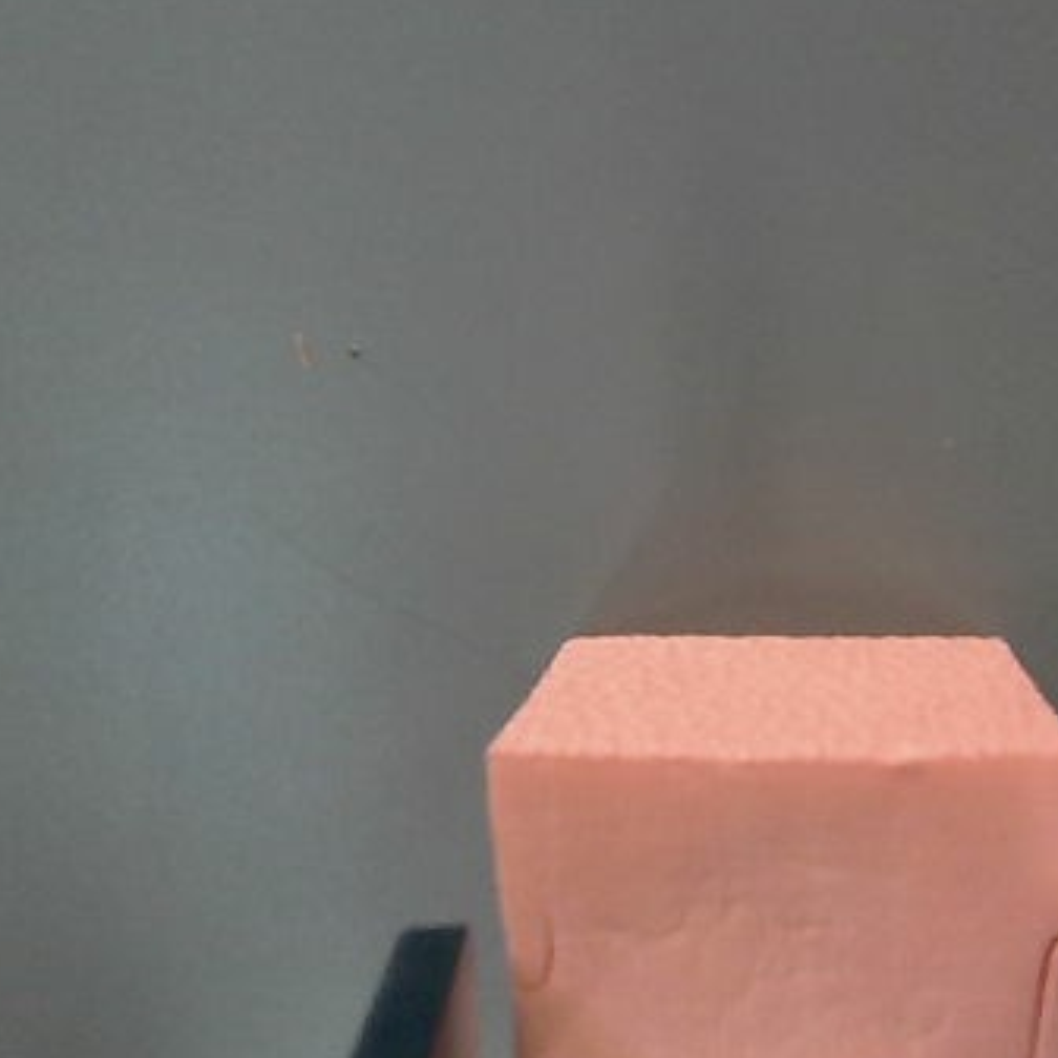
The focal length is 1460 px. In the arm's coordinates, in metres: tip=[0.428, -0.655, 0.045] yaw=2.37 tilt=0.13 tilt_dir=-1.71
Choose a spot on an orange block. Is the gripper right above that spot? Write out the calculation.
Orange block: at (791, 854)
Where the gripper would land: (769, 994)
Gap right in the image ≈ 0.003 m
Gap up in the image ≈ 0.020 m
Image right, in the arm's axes = (cos(yaw), sin(yaw)) = (cos(2.37), sin(2.37)) = (-0.717, 0.697)
Image up, in the arm's axes = (-sin(yaw), cos(yaw)) = (-0.697, -0.717)
Move = gap right · image right + gap up · image up = 0.003 · (-0.717, 0.697) + 0.020 · (-0.697, -0.717) = (-0.016, -0.012) m
Target = tip + move = (0.428, -0.655) + (-0.016, -0.012) = (0.412, -0.667) m
Length of the move = √((-0.016)² + (-0.012)²) = 0.02000 m
Lined up (within 0.02 m)? 0.02000 ≥ 0.02, so no
